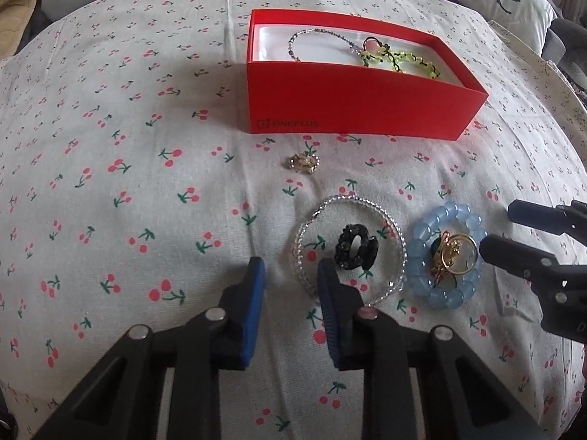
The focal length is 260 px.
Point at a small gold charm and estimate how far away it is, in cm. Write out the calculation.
Pixel: (304, 162)
Edges: (288, 162), (318, 164)
Size in the image = sqrt((318 - 288)^2 + (164 - 162)^2) = 30 px
True size: about 1.8 cm
Depth = focal length * true size / size in the image = 260 * 1.8 / 30 = 15.6 cm
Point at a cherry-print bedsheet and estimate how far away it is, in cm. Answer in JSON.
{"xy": [113, 148], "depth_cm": 14.2}
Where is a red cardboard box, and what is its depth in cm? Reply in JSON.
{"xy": [359, 107], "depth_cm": 15.3}
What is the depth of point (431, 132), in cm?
17.5
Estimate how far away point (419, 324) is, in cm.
10.9
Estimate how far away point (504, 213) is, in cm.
14.7
